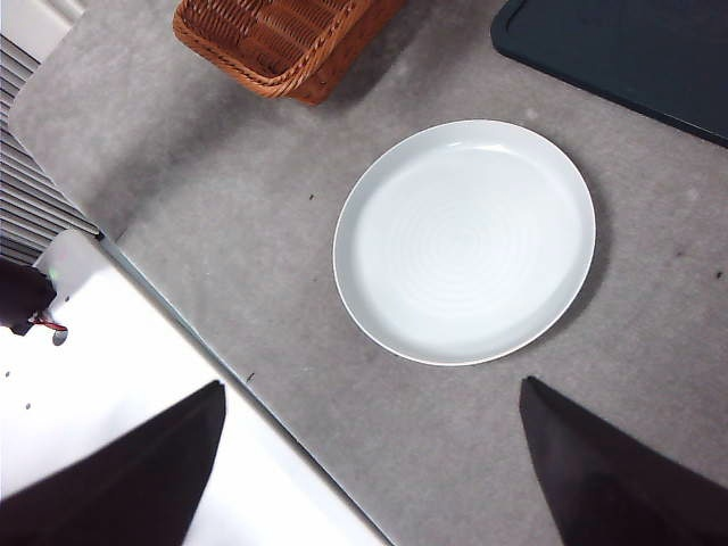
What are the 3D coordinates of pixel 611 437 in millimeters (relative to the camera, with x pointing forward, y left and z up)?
(91, -42, -29)

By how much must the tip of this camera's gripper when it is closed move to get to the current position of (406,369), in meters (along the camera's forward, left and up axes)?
(0.239, -0.023, -0.039)

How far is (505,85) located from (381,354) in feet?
0.760

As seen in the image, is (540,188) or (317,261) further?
(317,261)

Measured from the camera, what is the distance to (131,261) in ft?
1.629

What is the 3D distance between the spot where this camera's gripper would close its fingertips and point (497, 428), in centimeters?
23.0

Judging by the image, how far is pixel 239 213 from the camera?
466mm

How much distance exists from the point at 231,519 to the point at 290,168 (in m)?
0.287

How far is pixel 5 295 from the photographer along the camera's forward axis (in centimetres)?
47.8

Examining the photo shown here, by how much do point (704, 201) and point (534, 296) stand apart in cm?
12.0

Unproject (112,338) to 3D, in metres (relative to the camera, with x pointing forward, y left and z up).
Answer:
(0.472, 0.239, -0.062)

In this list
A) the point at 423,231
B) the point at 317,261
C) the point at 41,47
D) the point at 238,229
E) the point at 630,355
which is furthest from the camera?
the point at 41,47

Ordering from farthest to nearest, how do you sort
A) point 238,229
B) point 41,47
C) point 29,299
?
point 41,47, point 29,299, point 238,229

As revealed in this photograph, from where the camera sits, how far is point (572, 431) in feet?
0.311

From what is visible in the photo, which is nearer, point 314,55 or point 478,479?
point 478,479

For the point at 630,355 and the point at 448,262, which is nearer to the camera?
the point at 630,355

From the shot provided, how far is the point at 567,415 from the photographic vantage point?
0.327 feet

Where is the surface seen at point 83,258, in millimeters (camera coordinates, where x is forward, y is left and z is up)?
(521, 292, 13)

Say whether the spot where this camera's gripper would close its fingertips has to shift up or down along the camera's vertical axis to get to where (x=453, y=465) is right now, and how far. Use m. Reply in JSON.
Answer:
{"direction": "down", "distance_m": 0.095}

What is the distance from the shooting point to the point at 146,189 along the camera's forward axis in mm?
522

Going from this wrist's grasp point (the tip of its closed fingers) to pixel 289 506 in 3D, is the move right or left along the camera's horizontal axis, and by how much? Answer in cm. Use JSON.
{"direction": "left", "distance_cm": 6.0}

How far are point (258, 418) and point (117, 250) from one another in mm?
260

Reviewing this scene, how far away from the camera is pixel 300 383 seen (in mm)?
388

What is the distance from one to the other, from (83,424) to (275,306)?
207mm

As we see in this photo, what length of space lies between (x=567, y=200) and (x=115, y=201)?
0.439m

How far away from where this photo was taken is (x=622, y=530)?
0.081m

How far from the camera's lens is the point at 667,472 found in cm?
7.9
